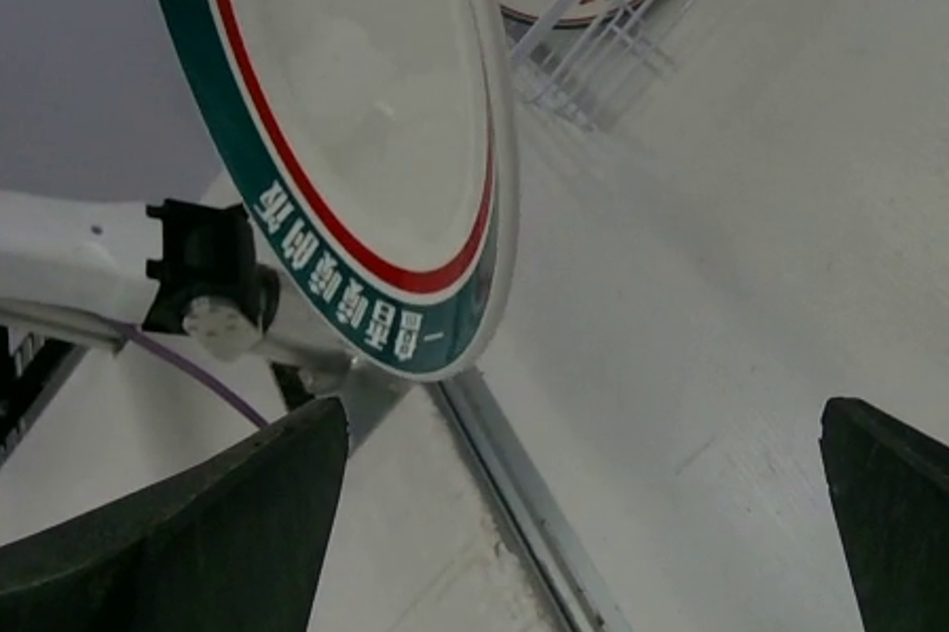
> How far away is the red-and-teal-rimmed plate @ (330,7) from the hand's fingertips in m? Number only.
0.154
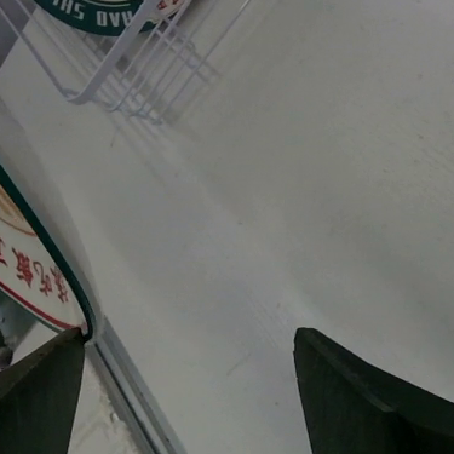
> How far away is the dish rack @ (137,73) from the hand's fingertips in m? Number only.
0.400
